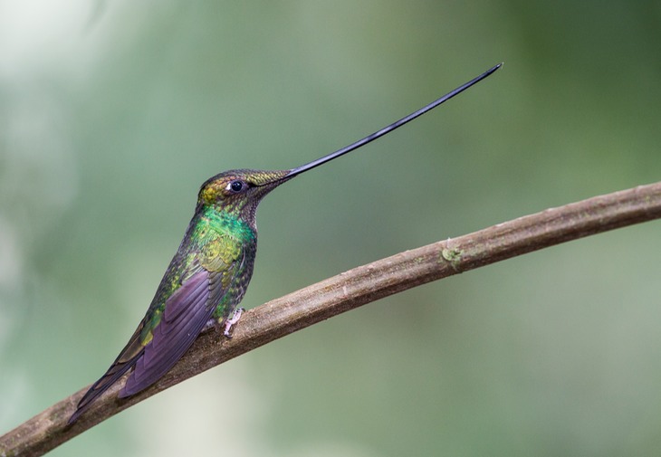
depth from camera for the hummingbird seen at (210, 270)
37.0cm
